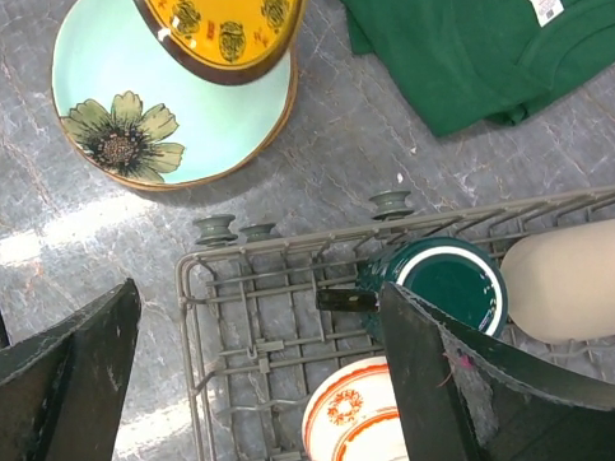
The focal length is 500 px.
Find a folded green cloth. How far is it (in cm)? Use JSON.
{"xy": [497, 12], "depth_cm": 41.7}
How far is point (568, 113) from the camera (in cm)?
42.7
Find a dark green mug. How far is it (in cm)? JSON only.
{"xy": [447, 287], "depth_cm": 31.4}
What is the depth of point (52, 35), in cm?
44.4
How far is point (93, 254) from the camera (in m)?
0.414
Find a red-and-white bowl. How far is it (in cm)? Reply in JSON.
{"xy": [359, 446], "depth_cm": 31.3}
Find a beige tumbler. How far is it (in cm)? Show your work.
Position in the image: (592, 279)
Endpoints: (584, 224), (605, 335)
Span in pixels = √((605 − 584)² + (335 − 224)²) = 113 px
Physical span ≈ 7.3 cm
Distance = focal length × physical span / span in pixels = 500 × 7.3 / 113 = 32.3 cm
